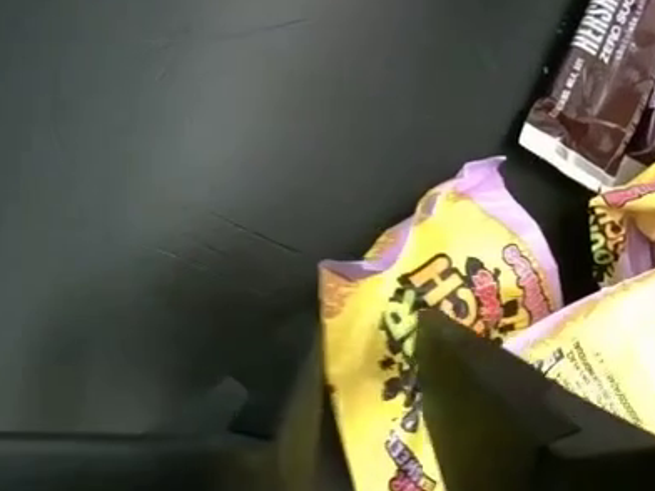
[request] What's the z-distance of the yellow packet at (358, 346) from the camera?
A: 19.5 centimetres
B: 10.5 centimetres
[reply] B
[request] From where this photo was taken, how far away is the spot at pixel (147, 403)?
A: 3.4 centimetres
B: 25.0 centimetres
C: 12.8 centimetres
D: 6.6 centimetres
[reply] C
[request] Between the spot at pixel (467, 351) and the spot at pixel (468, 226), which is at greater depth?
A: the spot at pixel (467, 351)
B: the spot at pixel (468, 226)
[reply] B
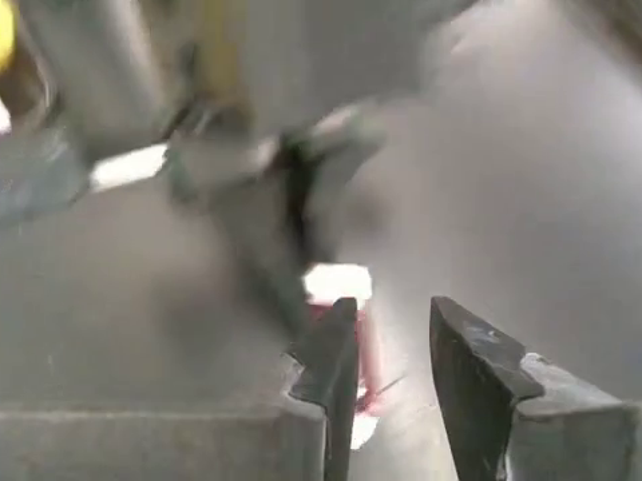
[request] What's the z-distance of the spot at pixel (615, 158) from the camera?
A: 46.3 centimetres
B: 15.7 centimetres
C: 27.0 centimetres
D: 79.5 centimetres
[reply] C
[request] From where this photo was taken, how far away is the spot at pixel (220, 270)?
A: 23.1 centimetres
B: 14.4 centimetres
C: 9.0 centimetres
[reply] A
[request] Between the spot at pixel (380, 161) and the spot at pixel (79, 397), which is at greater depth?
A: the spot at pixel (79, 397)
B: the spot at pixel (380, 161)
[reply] B
